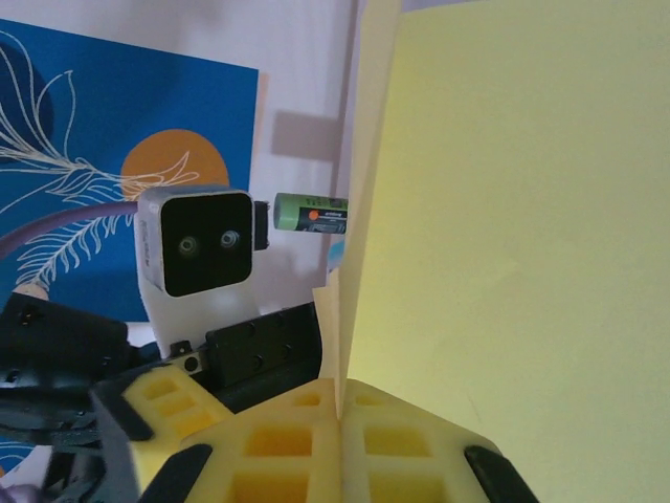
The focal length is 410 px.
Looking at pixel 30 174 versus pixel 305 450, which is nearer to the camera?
pixel 305 450

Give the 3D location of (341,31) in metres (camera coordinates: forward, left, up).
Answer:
(0.668, -0.014, 0.358)

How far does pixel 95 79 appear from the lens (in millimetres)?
569

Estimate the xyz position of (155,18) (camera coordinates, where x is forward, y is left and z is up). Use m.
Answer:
(0.580, 0.253, 0.332)

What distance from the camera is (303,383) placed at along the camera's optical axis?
19.8cm

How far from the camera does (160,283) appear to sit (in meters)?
0.167

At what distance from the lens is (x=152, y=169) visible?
2.013 feet

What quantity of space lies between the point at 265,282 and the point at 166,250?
1.785ft

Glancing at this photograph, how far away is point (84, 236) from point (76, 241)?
0.041ft

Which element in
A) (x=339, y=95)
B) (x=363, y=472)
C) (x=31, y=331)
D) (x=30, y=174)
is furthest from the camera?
(x=339, y=95)

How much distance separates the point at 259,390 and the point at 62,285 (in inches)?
21.42

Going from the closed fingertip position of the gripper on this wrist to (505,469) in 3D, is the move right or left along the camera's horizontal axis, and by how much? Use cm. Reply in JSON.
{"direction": "right", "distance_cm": 2.3}

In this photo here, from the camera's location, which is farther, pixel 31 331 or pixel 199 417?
pixel 31 331

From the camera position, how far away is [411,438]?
2.80 inches

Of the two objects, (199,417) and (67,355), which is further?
(67,355)

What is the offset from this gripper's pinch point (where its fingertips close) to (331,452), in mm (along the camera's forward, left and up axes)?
(-32, 2, 3)

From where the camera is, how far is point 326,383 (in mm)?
87

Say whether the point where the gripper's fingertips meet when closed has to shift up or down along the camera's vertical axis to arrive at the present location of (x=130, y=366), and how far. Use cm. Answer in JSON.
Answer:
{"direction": "down", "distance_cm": 2.8}

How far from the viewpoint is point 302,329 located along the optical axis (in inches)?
7.84

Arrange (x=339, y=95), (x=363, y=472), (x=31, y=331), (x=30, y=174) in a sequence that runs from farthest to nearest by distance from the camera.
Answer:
1. (x=339, y=95)
2. (x=30, y=174)
3. (x=31, y=331)
4. (x=363, y=472)

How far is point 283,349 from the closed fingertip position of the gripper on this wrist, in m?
0.103

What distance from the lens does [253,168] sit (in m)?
0.663

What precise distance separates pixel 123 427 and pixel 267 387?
0.084 meters

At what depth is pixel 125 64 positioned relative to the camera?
1.896 ft

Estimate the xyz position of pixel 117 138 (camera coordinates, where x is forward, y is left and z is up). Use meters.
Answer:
(0.591, 0.312, 0.163)

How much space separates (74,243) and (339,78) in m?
0.482

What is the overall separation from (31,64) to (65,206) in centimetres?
19.0
